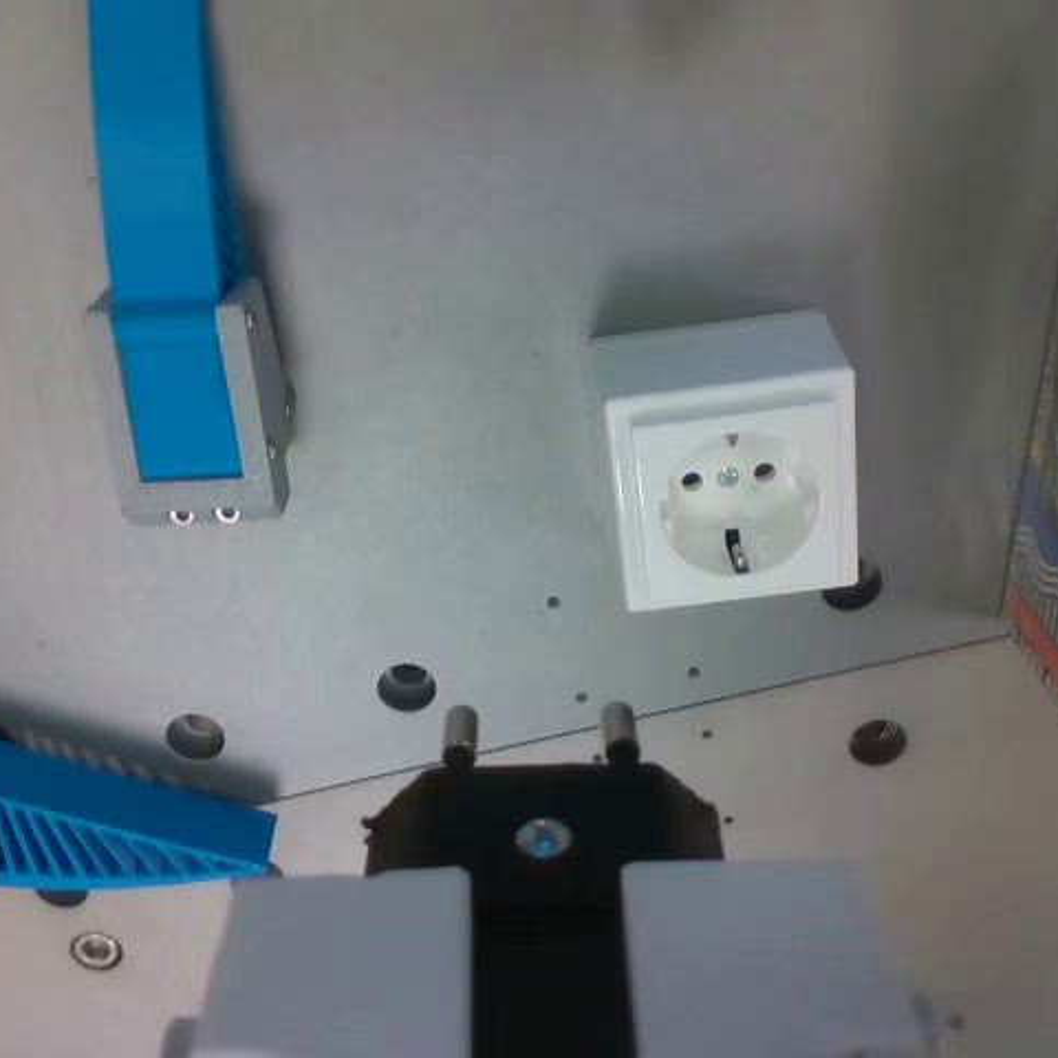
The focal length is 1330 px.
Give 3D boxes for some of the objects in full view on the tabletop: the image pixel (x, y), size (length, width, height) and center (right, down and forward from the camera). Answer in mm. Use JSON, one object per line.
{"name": "white power socket", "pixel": [730, 448], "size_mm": [61, 60, 53], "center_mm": [51, -20, 354]}

